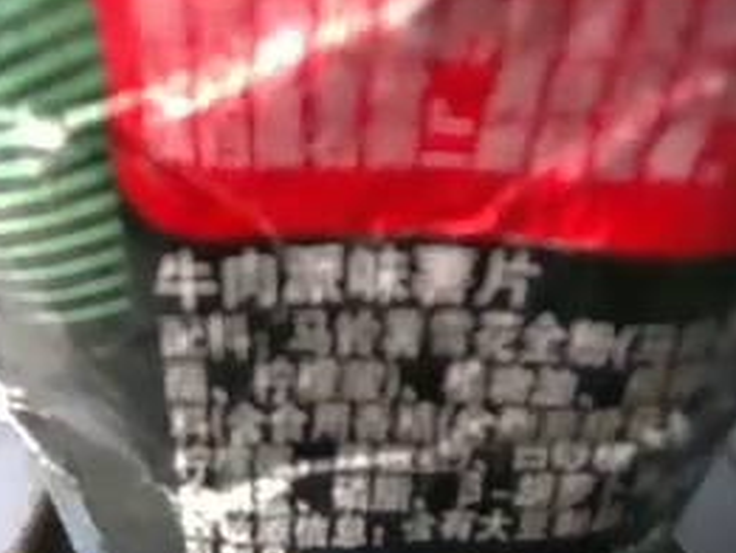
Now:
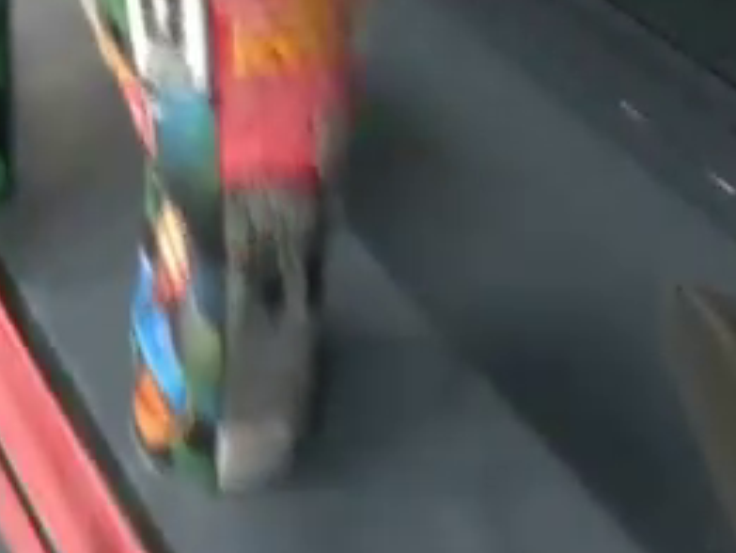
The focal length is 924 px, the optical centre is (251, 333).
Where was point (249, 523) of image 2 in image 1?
out of view
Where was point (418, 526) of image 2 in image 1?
out of view
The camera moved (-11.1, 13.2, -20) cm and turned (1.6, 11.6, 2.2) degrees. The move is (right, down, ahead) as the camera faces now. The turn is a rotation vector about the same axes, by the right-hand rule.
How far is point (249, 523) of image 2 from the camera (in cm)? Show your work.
Match in image 1: out of view, so can't triangulate
Depth by eye ≈ 32.5 cm
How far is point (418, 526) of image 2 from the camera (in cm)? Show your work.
Match in image 1: out of view, so can't triangulate
Depth by eye ≈ 32.9 cm
